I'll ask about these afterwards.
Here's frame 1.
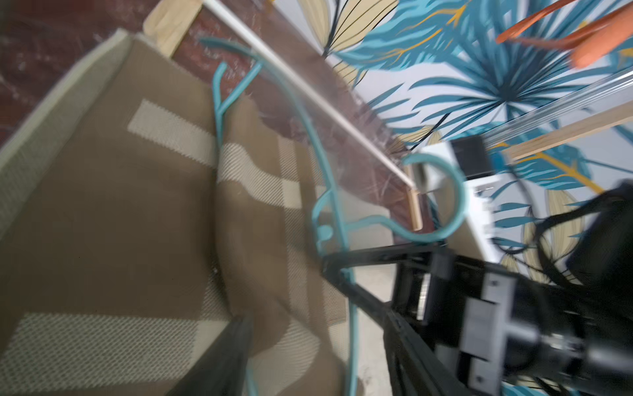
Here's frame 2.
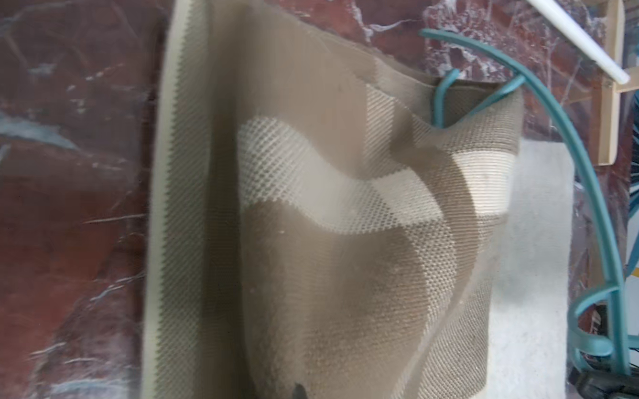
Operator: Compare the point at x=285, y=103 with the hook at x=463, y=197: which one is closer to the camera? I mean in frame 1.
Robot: the hook at x=463, y=197
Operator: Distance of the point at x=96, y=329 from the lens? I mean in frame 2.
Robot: 131 mm
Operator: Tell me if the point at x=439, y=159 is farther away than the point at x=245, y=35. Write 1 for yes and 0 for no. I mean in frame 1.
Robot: 0
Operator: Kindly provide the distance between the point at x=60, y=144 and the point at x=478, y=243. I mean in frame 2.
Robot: 202 mm
